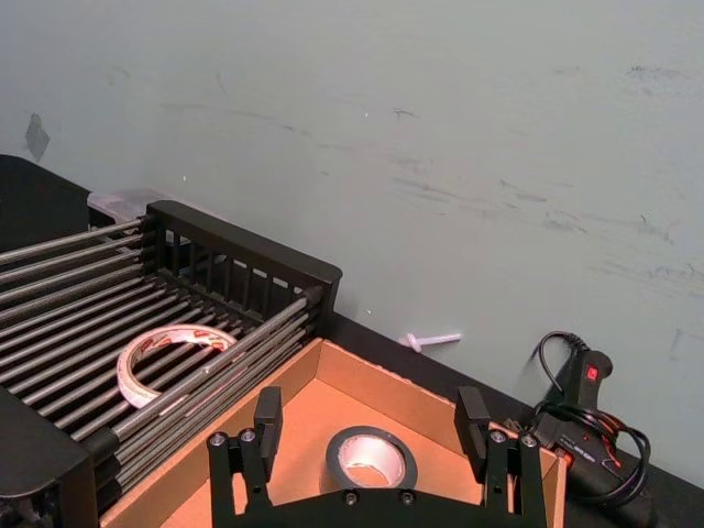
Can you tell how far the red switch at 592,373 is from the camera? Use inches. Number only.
13.5
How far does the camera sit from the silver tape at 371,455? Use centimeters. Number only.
29.8
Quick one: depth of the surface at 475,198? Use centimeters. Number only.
38.1
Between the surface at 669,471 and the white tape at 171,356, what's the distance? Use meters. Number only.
0.430
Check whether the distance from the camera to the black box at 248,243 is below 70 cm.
yes
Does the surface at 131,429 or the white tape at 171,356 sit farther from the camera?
white tape at 171,356
